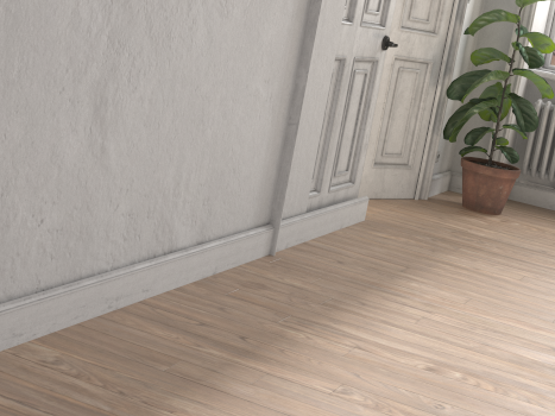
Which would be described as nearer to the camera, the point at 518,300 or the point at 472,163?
the point at 518,300

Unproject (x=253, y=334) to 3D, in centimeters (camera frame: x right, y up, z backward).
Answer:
(-8, -43, -363)

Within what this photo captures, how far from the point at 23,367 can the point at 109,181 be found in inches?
27.6

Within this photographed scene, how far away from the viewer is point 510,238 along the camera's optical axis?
6.10 m

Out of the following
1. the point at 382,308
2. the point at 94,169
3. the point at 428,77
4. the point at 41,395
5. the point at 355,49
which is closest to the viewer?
the point at 41,395

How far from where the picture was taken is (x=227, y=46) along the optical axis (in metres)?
3.93

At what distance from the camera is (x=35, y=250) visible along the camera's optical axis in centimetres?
317

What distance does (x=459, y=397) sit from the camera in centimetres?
339

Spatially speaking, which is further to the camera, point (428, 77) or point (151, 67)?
point (428, 77)

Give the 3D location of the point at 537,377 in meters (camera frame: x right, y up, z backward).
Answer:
(0.91, -0.59, -3.72)

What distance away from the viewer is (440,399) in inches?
131

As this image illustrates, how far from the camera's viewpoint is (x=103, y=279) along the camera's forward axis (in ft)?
11.5

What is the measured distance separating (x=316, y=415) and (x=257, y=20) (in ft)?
5.57

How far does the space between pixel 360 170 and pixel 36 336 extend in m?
2.82

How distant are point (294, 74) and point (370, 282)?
3.14 ft

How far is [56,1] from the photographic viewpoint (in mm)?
2942

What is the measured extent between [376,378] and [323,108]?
6.05 feet

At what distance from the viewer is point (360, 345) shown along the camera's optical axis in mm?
3720

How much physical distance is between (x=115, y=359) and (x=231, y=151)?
1232 mm

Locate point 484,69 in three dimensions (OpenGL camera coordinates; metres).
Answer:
(1.33, 0.89, -6.69)

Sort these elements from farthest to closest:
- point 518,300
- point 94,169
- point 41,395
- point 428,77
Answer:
point 428,77, point 518,300, point 94,169, point 41,395

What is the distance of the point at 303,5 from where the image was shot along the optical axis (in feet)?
14.6

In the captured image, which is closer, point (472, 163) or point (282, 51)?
point (282, 51)
